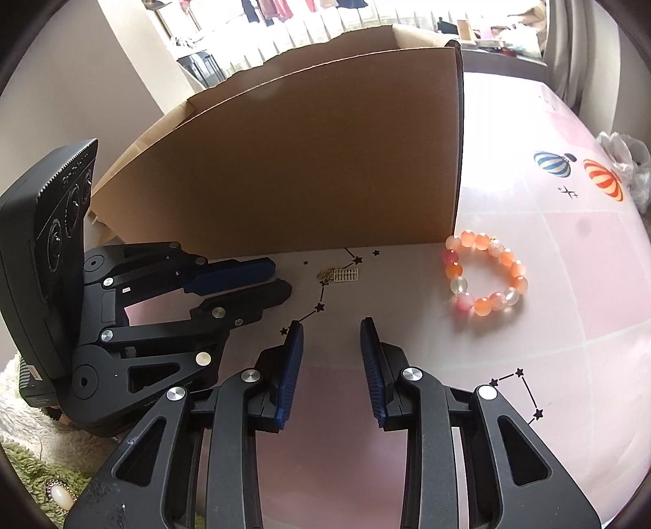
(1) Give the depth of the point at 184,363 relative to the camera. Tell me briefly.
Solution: 3 in.
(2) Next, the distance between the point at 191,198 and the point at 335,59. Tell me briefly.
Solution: It comes to 9 in.
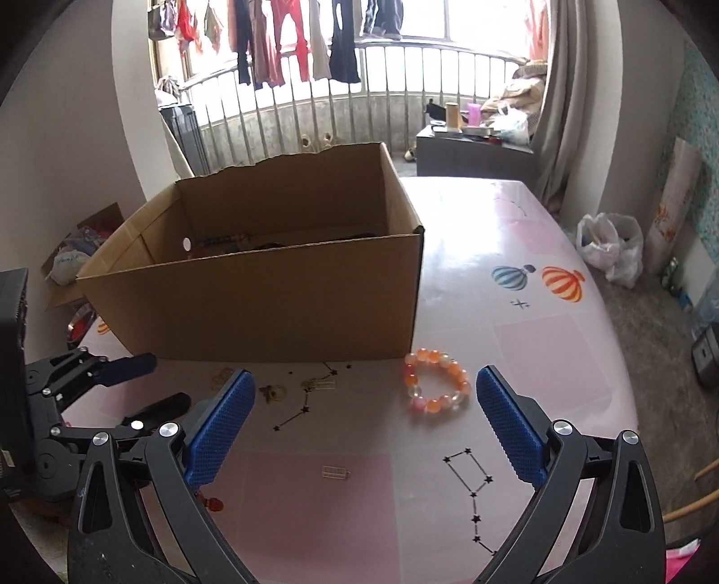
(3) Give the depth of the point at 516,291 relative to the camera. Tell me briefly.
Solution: 10 in.
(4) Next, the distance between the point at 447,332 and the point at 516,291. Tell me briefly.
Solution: It comes to 4 in.
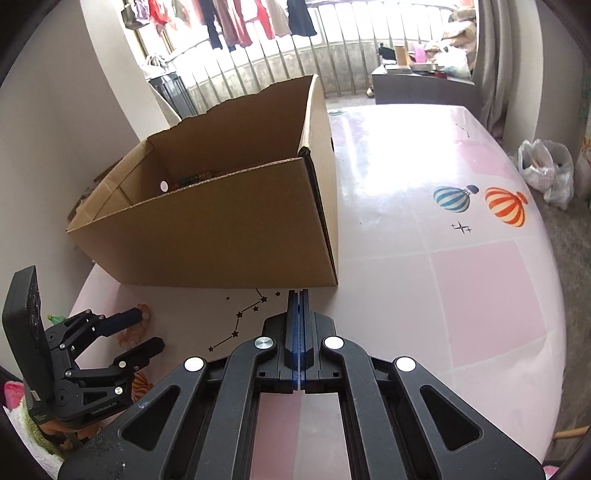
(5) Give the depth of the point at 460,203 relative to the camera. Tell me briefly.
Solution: 7 in.
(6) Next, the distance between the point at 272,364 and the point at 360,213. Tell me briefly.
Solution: It comes to 7 in.
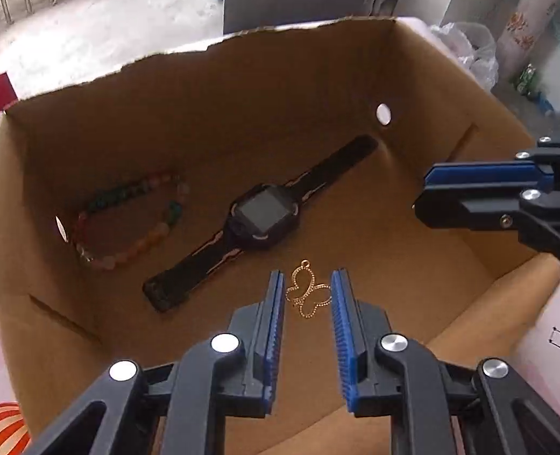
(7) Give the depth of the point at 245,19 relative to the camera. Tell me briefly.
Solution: 43 in.
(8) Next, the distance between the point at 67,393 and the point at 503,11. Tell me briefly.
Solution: It comes to 79 in.
